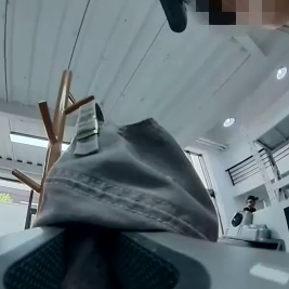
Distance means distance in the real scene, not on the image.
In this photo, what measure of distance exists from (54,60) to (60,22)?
1.367ft

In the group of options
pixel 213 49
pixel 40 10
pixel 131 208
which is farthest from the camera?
pixel 213 49

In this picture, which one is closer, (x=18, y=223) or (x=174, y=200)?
(x=174, y=200)

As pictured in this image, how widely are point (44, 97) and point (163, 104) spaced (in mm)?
1628

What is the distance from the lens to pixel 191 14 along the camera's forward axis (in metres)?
1.393

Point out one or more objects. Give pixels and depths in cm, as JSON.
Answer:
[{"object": "cap", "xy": [131, 182], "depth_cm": 11.2}]

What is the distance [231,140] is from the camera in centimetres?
728.1

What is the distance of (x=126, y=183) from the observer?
0.362ft

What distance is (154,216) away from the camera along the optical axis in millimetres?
105

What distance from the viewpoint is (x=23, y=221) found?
2.665 metres

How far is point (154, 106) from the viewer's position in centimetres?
234.5

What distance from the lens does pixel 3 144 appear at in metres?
2.324

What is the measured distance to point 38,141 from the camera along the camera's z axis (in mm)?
1856

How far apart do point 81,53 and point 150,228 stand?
178.8 cm

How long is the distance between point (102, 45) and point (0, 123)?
1.997 meters

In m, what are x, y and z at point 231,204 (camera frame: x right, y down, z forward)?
(3.681, 2.390, 6.735)

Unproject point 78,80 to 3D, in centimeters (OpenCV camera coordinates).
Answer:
(-72.9, -75.7, 171.1)

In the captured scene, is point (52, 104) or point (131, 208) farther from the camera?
point (52, 104)
